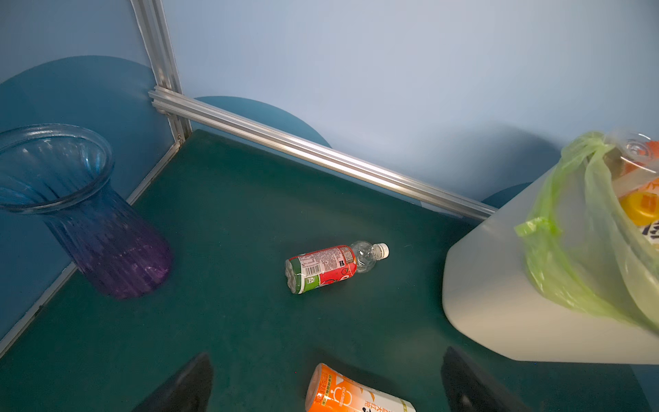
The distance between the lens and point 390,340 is 16 in.
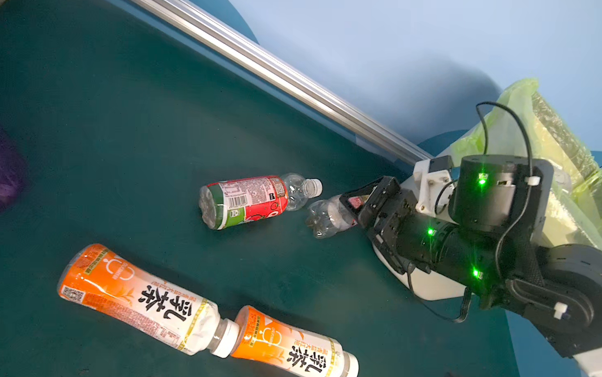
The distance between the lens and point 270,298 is 16 in.
